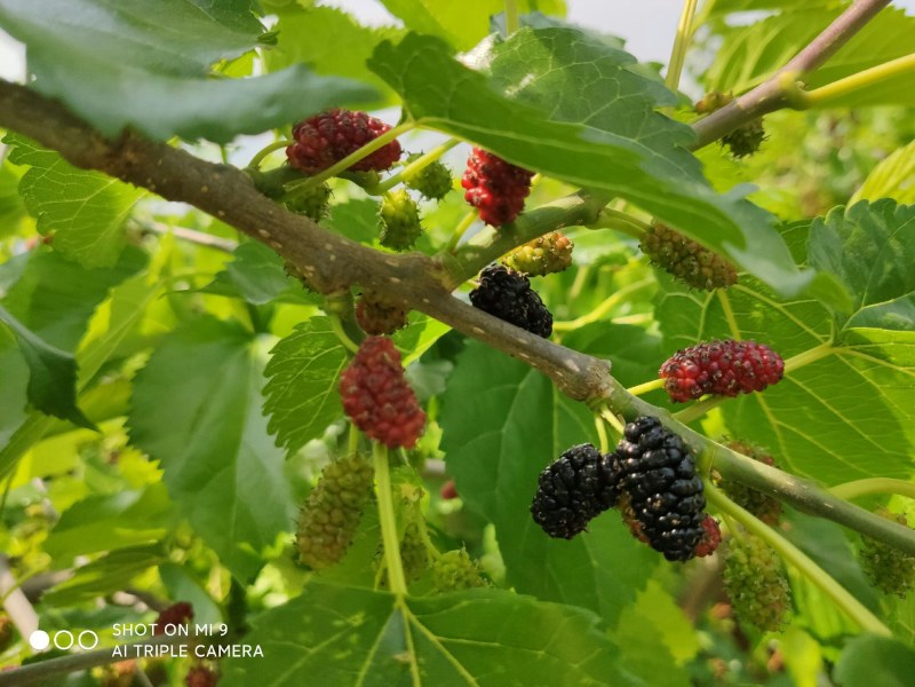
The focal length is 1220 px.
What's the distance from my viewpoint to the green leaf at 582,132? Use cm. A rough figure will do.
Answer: Estimated at 17 cm.
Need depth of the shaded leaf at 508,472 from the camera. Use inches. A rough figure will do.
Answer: It's roughly 11 in from the lens.
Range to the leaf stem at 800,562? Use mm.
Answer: That's 191 mm.
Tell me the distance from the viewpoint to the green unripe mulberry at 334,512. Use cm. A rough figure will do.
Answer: About 21 cm from the camera.
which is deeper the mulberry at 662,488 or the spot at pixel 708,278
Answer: Looks like the spot at pixel 708,278.
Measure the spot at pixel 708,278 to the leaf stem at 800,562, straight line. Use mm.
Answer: 64 mm or so.
